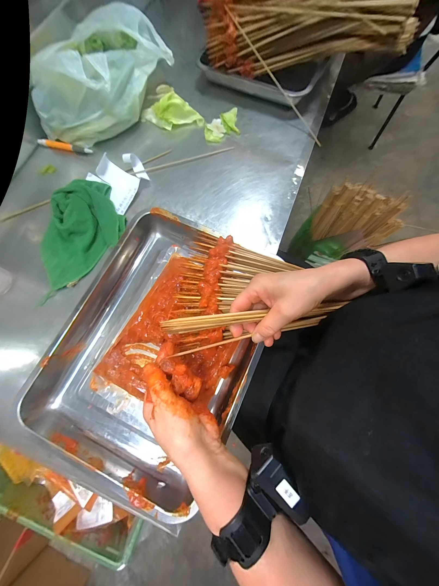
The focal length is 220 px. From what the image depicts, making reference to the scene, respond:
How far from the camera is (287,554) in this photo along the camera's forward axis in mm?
195

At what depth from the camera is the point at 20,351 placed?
1.245 feet

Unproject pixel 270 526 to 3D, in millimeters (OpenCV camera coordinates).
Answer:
(48, 220, 205)

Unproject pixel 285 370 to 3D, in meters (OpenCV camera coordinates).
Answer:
(0.101, 0.119, 0.335)

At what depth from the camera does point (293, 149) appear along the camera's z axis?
485 millimetres

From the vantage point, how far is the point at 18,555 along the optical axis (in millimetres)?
708

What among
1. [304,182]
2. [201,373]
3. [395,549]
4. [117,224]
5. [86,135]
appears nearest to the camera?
[395,549]

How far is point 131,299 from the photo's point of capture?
393 mm

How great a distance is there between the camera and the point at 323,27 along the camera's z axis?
1.447ft

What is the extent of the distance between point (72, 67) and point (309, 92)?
1.525 ft

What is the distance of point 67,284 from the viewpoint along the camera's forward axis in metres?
0.397

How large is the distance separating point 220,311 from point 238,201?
0.258 meters

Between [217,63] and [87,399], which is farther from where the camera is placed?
[217,63]

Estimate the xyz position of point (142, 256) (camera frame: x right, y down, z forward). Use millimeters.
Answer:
(-147, -69, 414)

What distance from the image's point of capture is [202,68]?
21.29 inches

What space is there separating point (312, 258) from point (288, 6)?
2.148 ft

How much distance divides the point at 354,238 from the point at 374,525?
0.834 m

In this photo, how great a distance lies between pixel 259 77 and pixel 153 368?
680 mm

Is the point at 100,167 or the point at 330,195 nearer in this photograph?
the point at 100,167

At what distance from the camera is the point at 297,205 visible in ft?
3.883

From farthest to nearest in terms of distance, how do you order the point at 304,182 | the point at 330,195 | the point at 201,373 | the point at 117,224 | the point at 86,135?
the point at 304,182 > the point at 330,195 > the point at 86,135 > the point at 117,224 > the point at 201,373

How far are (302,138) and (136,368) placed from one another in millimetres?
593

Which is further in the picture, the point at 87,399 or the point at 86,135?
the point at 86,135
